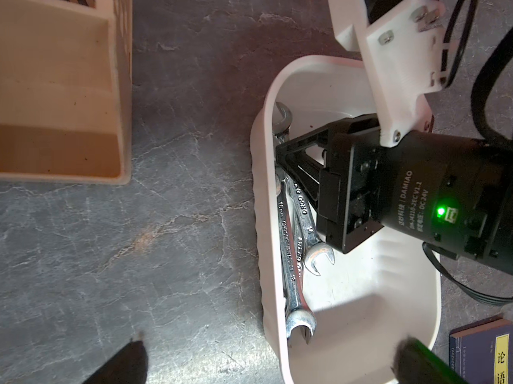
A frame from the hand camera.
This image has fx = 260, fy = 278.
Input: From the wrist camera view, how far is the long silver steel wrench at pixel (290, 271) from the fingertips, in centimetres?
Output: 14.8 centimetres
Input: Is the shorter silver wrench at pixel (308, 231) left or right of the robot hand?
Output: right
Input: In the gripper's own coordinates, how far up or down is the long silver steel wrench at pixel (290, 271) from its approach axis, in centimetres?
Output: down: 7.3 centimetres
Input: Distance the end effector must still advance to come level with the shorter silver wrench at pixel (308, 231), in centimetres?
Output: 15.1 centimetres
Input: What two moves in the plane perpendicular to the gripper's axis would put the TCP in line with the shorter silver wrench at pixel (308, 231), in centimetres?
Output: right: 3.5 centimetres; down: 4.7 centimetres
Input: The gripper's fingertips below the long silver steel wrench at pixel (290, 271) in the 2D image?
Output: yes
